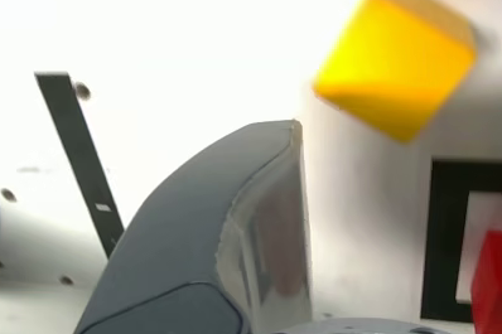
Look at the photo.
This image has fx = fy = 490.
Give your best guess for how wide the yellow cube is. Answer in cm. Write numbers in words.
four centimetres
Identify the one closer to the camera: the black strip at (56, 85) or the yellow cube.
the yellow cube
